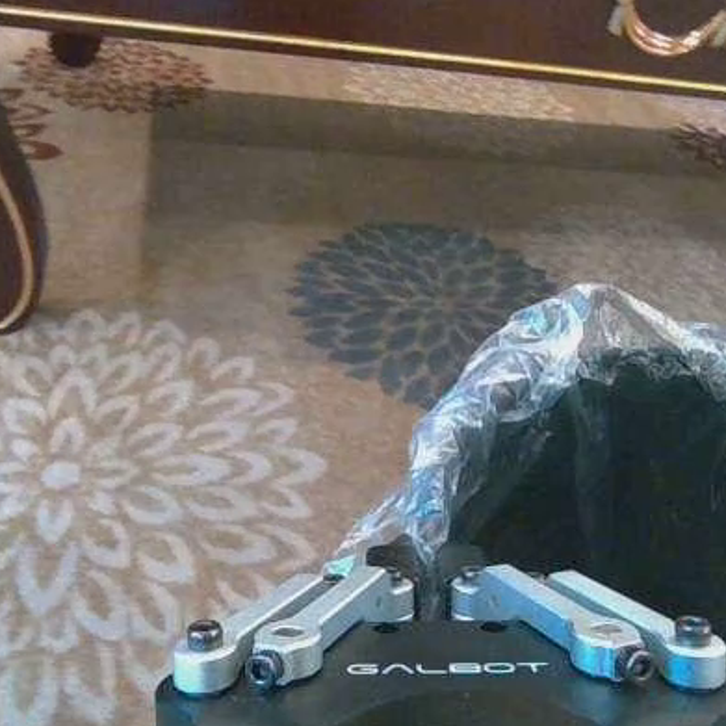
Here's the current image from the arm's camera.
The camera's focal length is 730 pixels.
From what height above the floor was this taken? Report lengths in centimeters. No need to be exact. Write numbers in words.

fifty-three centimetres

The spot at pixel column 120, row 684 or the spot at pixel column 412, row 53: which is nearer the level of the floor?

the spot at pixel column 120, row 684

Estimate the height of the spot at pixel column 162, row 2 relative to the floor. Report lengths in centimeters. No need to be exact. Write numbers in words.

thirty-three centimetres

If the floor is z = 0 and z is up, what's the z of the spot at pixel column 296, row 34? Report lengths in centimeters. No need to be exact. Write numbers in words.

thirty-two centimetres

